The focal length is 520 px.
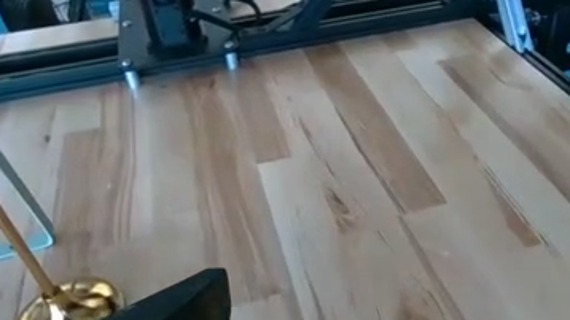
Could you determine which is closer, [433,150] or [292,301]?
[292,301]

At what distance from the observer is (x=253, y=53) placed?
630 mm

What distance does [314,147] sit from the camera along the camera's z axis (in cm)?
47.3

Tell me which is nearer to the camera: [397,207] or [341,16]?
[397,207]

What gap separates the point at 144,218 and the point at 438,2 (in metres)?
0.456

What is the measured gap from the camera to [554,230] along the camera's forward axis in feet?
1.154

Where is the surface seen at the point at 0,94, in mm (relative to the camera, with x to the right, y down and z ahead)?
(-295, -66, 611)

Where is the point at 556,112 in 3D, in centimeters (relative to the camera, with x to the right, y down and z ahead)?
(26.0, -4.8, 46.8)

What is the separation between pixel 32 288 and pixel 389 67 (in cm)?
39.7

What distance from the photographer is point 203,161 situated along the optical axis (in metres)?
0.479

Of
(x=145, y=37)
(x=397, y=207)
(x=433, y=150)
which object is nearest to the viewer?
(x=397, y=207)

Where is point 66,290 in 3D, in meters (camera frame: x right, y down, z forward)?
(-0.141, 0.086, 0.356)

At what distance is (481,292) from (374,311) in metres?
0.072

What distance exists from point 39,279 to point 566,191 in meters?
0.374

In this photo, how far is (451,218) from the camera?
1.237 ft

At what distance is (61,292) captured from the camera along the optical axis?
0.347 metres

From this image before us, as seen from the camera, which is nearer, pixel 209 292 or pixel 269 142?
pixel 209 292

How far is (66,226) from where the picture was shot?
0.432 m

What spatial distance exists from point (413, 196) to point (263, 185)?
12.5 cm

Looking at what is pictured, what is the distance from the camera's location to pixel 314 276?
0.353m

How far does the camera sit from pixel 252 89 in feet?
1.866

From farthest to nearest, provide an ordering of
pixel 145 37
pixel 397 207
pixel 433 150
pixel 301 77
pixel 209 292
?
1. pixel 145 37
2. pixel 301 77
3. pixel 433 150
4. pixel 397 207
5. pixel 209 292

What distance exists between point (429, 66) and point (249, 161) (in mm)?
239
